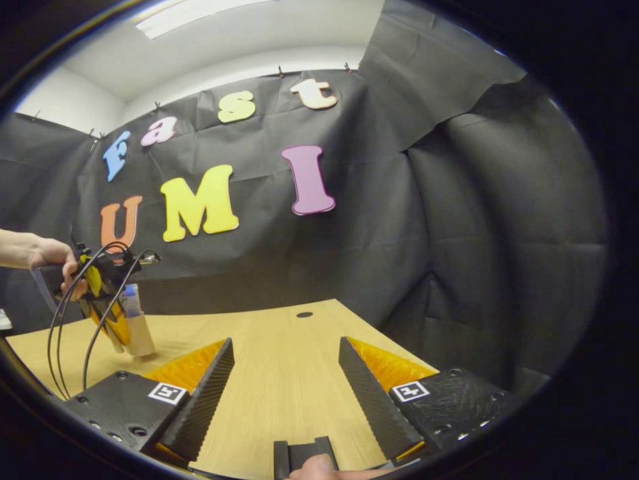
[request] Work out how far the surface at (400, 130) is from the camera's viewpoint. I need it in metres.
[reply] Maybe 0.753 m.
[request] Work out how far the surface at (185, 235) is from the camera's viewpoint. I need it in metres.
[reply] Maybe 0.784 m.
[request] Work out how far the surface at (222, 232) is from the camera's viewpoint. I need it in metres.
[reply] Maybe 0.798 m.
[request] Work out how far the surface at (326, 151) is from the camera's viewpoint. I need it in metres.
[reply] Maybe 0.820 m.
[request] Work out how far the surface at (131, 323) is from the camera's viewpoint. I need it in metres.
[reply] Maybe 0.278 m.
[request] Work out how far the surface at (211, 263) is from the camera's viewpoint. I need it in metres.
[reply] Maybe 0.774 m.
